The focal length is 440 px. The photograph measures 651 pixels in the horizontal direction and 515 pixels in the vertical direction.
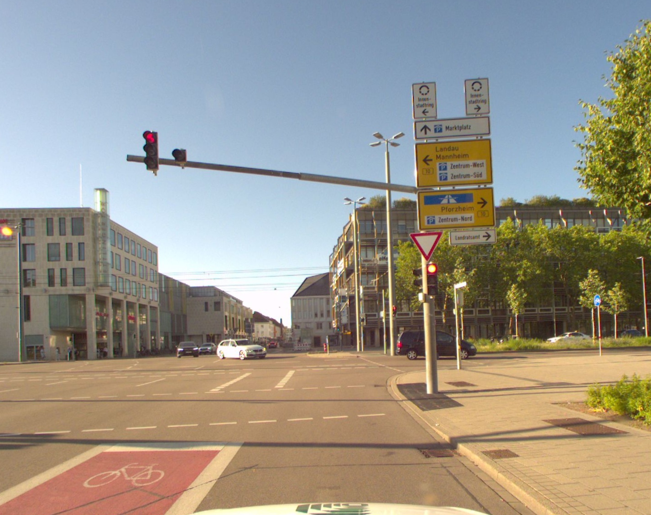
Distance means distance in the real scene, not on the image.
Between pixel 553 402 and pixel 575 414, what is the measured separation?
1406mm

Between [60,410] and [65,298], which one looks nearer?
[60,410]

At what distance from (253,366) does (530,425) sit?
713 inches

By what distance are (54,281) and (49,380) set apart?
2009 inches

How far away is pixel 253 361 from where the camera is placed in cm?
2689

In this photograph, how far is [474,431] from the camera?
20.8 feet

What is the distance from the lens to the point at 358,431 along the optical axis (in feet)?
22.2

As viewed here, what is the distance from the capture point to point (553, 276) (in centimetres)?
5829

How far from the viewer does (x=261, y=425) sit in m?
7.34

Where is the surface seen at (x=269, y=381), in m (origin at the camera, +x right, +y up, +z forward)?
(-1.96, -4.29, 15.06)

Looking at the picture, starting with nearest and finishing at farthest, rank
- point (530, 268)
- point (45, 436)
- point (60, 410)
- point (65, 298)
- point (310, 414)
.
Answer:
point (45, 436) < point (310, 414) < point (60, 410) < point (530, 268) < point (65, 298)

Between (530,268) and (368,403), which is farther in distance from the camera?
(530,268)

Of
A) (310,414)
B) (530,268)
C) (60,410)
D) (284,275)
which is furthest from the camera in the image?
(530,268)

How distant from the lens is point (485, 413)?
7.71 metres

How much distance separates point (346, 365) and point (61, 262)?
55.5 meters

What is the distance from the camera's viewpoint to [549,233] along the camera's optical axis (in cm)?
5566

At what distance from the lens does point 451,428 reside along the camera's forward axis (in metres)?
6.60

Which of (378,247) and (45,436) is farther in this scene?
(378,247)

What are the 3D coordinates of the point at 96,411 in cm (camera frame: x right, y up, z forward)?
(-495, -328, 917)

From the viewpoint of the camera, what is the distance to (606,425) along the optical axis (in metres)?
6.08

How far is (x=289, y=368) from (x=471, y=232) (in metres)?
12.4

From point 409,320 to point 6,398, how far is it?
5916cm

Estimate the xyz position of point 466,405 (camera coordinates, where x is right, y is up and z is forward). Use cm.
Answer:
(287, -296, 863)
